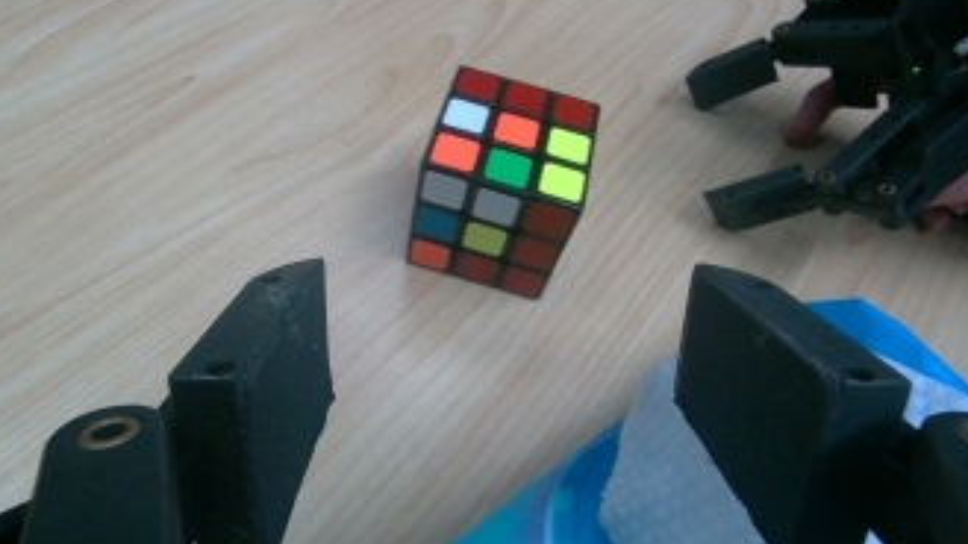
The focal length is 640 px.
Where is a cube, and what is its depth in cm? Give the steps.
Pixel: (510, 151)
Opposite edges: (476, 279), (531, 87)
Span in the image = sqrt((531 - 476)**2 + (279 - 87)**2) = 200 px
Actual span ~ 7.5 cm
Distance from the camera = focal length * actual span / span in the image = 640 * 7.5 / 200 = 24.0 cm
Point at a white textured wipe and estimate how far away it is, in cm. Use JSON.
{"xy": [675, 519], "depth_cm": 12.8}
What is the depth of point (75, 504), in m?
0.058
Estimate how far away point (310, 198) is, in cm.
26.7
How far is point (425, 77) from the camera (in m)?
0.318
